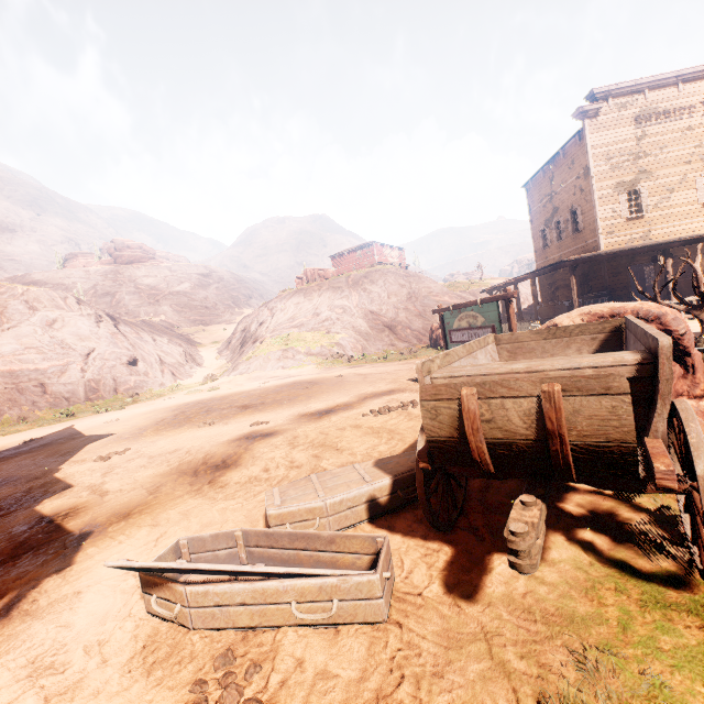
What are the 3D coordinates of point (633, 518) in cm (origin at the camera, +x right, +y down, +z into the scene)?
(242, 143, 303)

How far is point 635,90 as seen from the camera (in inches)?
753

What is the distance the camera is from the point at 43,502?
240 inches

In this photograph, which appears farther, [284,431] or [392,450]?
[284,431]

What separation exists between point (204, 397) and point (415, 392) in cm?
1255

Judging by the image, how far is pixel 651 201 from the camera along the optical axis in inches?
768

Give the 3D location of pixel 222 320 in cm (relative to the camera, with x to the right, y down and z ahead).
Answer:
(-2110, -512, 5747)

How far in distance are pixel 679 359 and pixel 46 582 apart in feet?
25.8

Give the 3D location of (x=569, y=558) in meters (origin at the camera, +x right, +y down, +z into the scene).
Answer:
(1.66, 1.58, 2.69)

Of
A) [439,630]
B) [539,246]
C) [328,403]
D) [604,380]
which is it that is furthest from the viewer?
[539,246]

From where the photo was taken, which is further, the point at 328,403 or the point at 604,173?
the point at 604,173

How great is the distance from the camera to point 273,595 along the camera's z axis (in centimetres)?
247

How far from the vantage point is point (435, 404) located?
2.34 m

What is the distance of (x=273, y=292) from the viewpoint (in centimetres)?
7606

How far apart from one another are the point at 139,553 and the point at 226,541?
1333 mm

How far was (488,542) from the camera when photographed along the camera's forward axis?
3039 millimetres

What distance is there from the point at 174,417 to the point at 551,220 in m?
26.2

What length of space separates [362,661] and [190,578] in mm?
1883

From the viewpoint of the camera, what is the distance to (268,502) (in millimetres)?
3654

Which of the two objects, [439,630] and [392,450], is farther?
[392,450]

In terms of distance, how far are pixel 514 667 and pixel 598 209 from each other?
78.9 feet

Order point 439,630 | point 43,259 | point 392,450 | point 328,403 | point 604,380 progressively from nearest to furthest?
point 604,380 < point 439,630 < point 392,450 < point 328,403 < point 43,259

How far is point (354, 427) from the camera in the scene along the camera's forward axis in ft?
23.0
